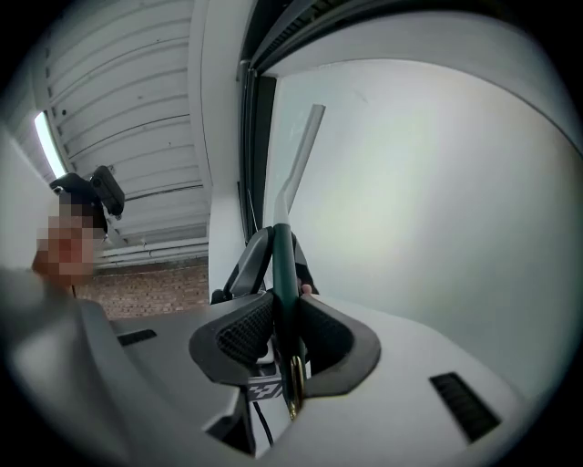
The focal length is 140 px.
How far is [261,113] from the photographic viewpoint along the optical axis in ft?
1.194

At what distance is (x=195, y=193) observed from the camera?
1500mm

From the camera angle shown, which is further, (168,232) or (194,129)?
(168,232)

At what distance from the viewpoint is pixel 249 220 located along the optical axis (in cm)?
68.4

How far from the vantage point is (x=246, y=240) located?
0.812 meters

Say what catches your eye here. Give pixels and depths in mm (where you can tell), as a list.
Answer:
- blade (305, 150)
- green handle (284, 265): 106 mm

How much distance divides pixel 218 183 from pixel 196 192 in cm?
47.2

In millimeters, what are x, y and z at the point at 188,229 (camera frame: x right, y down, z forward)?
(-1566, 6, 1855)

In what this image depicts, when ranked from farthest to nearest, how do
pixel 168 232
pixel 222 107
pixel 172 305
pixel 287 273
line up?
pixel 168 232
pixel 172 305
pixel 222 107
pixel 287 273

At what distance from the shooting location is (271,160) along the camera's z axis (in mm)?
487

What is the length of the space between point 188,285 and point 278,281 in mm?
2119

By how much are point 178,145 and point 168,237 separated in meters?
1.390

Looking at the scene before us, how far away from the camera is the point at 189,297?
1457mm

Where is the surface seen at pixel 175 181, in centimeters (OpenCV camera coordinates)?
(-131.9, -55.5, 128.1)

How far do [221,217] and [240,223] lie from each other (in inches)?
6.29

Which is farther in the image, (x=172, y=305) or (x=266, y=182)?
(x=172, y=305)

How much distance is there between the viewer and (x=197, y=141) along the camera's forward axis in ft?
3.295

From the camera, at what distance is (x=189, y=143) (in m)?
1.062
